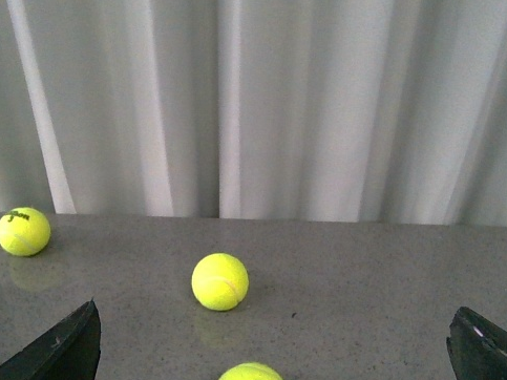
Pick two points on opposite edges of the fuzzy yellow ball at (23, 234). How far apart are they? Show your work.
True span: about 6.6 cm
Edges: (23, 208), (23, 255)
Span in the image = 255 - 208 = 47 px
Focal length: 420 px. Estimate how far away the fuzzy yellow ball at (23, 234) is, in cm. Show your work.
Depth = focal length * true span / span in the image = 420 * 6.6 / 47 = 59.0 cm
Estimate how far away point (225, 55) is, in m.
0.567
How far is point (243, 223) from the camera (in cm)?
70.1
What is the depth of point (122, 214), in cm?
72.6
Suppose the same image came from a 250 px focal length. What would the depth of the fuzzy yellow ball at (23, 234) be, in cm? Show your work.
Depth = focal length * true span / span in the image = 250 * 6.6 / 47 = 35.1 cm
